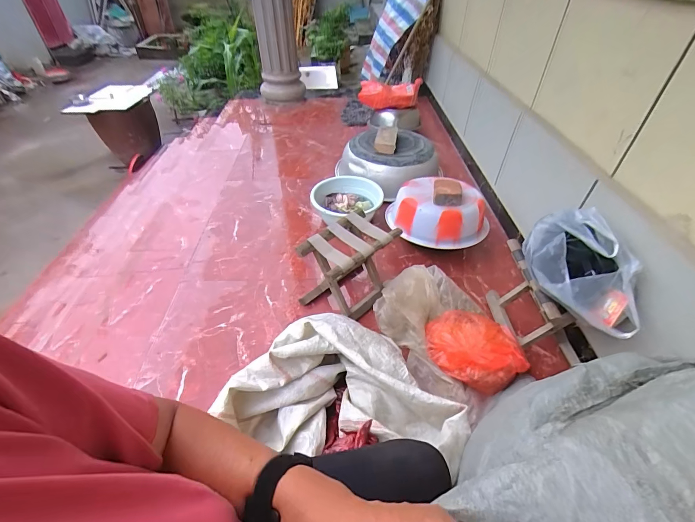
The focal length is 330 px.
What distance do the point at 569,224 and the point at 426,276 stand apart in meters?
0.454

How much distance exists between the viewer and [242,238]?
1.509 metres

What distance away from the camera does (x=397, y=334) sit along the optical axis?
113.6 centimetres

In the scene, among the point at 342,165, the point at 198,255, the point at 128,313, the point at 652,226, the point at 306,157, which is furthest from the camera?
the point at 306,157

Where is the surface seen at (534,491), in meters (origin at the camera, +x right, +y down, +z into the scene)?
(0.164, 0.202, 0.293)

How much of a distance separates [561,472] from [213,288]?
123.9 cm

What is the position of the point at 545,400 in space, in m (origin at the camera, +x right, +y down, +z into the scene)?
(0.245, 0.173, 0.415)

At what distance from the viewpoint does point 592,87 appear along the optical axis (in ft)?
3.843

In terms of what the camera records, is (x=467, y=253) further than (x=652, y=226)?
Yes

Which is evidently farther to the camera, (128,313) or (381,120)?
(381,120)

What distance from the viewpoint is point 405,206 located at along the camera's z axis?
54.99 inches

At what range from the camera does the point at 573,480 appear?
11.42 inches

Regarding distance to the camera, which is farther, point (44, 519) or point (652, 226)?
point (652, 226)

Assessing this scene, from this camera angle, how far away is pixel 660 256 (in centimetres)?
85.2

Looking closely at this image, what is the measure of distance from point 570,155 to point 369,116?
50.18 inches

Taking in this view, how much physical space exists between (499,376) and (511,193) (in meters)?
1.253

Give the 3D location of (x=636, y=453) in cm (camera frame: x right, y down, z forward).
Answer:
(25.2, 16.8, 29.2)

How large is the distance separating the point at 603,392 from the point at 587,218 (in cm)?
62.4

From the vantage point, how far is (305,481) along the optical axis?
276 millimetres

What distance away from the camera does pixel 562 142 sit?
5.254 ft

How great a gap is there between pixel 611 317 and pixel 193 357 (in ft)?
4.032

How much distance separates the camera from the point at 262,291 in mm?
1300

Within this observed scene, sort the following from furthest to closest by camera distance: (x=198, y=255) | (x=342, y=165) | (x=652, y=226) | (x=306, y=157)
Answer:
(x=306, y=157), (x=342, y=165), (x=198, y=255), (x=652, y=226)
